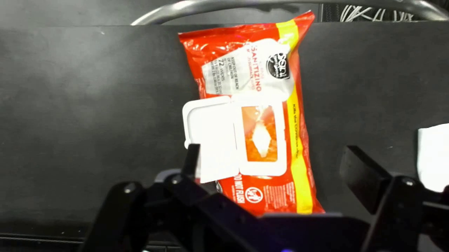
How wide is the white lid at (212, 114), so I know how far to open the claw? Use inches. 4.9 inches
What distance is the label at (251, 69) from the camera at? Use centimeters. 31.2 centimeters
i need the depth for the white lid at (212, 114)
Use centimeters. 32.8 centimeters
